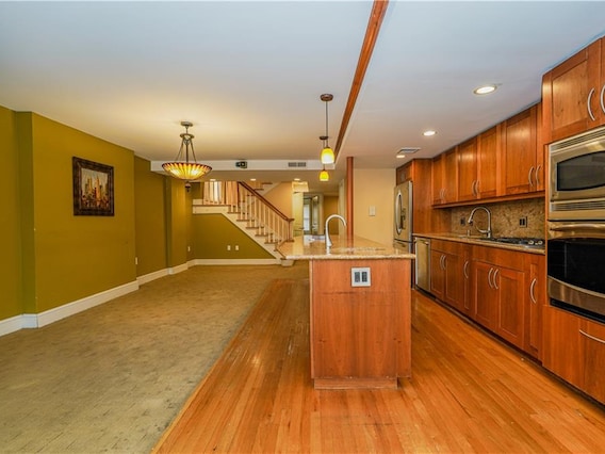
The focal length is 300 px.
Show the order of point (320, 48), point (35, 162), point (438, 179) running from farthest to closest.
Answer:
1. point (438, 179)
2. point (35, 162)
3. point (320, 48)

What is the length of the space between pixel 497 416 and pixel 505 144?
256 centimetres

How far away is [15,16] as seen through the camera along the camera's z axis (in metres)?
1.78

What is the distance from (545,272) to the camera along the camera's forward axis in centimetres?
203

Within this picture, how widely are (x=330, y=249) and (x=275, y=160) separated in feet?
12.3

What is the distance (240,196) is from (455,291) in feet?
19.9

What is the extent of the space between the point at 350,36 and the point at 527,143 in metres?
2.03

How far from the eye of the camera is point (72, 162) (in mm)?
3895

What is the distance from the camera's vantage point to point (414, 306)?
3.73 meters

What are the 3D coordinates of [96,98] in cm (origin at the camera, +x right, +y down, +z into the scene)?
(-196, -123, 293)

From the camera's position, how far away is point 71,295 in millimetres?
3871

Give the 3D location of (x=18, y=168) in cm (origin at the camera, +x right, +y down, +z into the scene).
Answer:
(-309, -63, 339)

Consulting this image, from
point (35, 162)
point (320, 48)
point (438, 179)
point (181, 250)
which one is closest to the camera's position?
point (320, 48)

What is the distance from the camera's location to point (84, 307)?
4.03m

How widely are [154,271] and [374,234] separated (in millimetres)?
4413

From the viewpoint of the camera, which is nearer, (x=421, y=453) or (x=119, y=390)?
(x=421, y=453)

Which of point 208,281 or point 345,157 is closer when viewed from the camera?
point 345,157

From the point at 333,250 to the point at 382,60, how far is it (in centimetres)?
135

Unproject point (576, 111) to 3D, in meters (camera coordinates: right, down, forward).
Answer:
(1.74, -0.73, 1.80)

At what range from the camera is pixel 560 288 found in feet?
6.21

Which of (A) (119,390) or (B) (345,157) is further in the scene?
(B) (345,157)

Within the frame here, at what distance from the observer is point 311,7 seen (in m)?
1.62

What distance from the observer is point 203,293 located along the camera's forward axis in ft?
16.0
